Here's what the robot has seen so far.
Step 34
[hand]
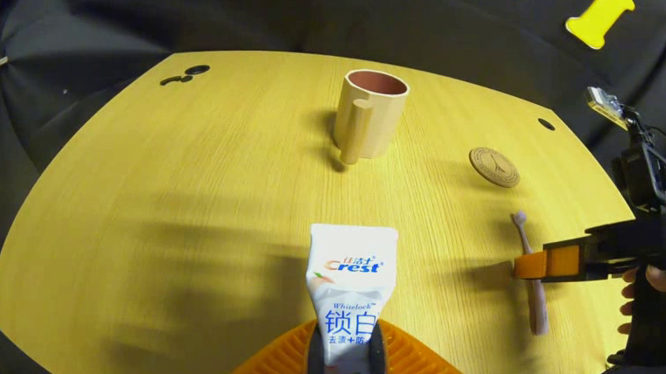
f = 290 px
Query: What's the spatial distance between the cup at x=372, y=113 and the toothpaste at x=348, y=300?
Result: 206 mm.
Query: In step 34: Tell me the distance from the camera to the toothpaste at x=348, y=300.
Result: 120 mm.
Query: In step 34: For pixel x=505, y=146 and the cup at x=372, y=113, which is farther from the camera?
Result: Pixel x=505, y=146.
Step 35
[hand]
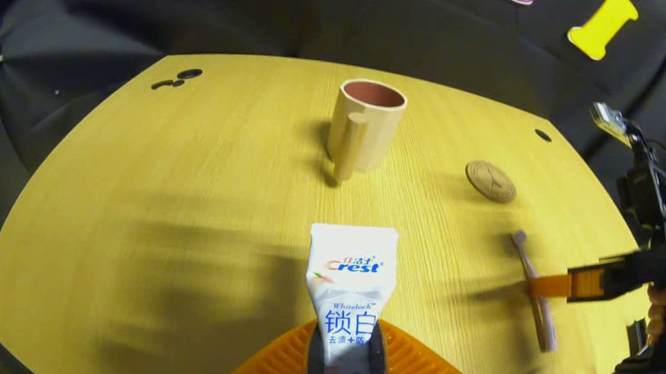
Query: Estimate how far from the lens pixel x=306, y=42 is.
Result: 521 mm.
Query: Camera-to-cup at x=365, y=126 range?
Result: 249 mm.
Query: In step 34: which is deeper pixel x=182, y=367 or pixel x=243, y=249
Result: Pixel x=243, y=249.
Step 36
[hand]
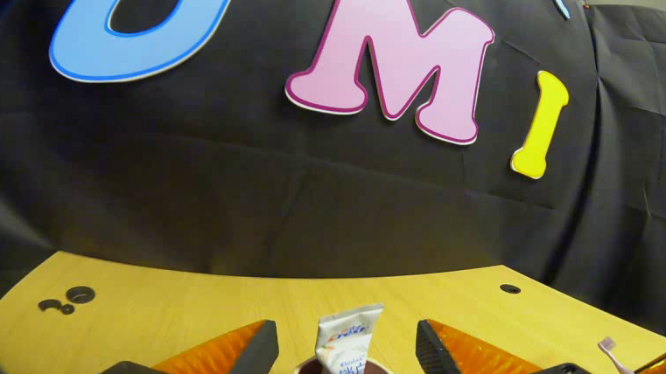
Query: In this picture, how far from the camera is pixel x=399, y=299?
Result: 433 mm.
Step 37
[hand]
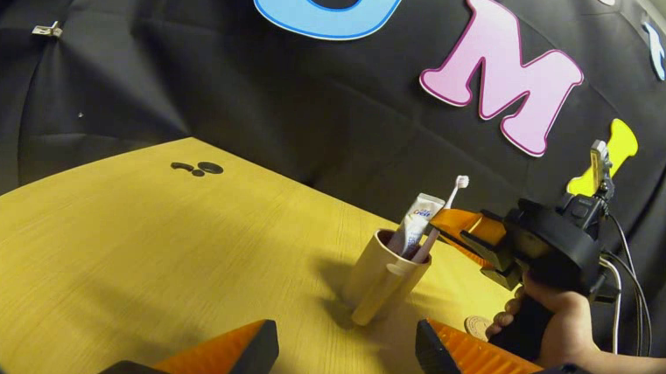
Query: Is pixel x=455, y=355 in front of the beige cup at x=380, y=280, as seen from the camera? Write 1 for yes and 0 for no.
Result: 1
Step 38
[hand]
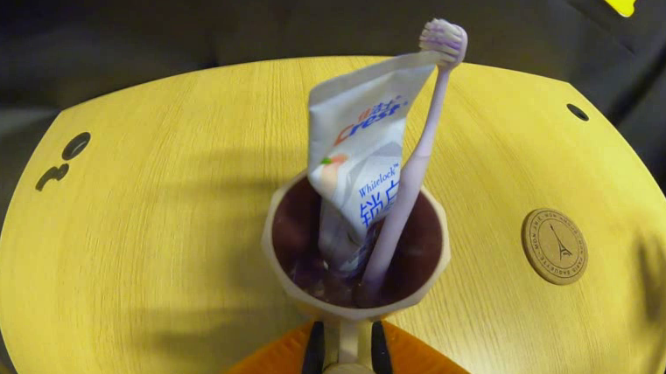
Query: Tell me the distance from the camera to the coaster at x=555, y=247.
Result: 204 mm.
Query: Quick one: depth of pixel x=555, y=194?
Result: 245 mm.
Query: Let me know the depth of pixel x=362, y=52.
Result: 359 mm.
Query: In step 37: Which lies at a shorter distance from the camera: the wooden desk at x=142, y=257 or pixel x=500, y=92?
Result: The wooden desk at x=142, y=257.
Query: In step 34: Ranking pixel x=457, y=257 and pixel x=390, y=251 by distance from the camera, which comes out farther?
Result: Pixel x=457, y=257.
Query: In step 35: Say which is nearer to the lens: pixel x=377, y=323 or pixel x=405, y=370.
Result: Pixel x=405, y=370.
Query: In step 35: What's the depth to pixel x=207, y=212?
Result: 258 mm.
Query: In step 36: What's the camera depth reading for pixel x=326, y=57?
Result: 349 mm.
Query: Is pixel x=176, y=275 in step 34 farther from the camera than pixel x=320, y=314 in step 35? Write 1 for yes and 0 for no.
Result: 1
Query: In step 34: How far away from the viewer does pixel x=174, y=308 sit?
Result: 186 mm.
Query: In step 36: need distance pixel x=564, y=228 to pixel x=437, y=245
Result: 562 mm.
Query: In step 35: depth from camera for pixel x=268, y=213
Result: 271 mm.
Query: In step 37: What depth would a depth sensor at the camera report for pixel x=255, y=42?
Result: 473 mm.
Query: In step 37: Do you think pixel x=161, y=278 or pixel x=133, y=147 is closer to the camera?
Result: Pixel x=161, y=278.
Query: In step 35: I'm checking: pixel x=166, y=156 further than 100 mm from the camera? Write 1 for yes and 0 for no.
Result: 1
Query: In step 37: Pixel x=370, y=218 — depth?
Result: 603 mm.
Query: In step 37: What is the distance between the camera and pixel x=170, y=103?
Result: 522 mm.
